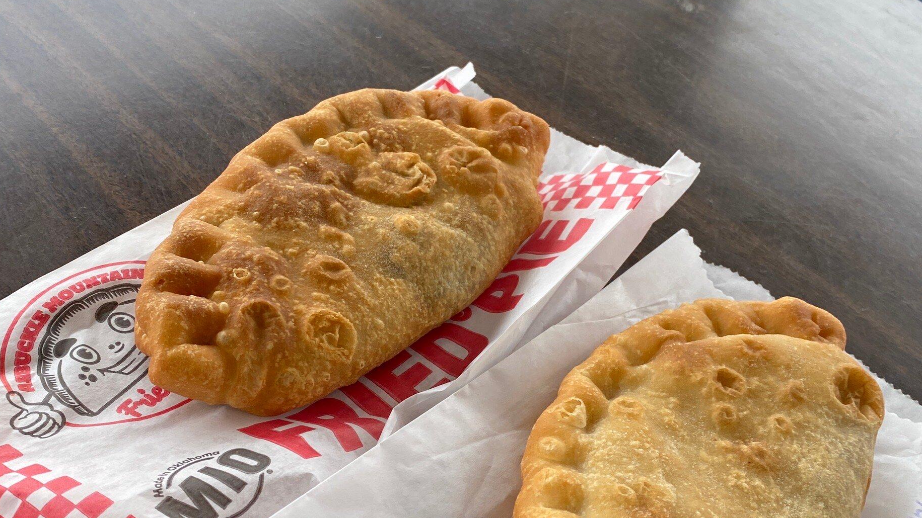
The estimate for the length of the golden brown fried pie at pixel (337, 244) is 135 millimeters.
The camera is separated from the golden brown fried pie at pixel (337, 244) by 418 millimeters.
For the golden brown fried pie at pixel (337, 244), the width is 75 millimeters.
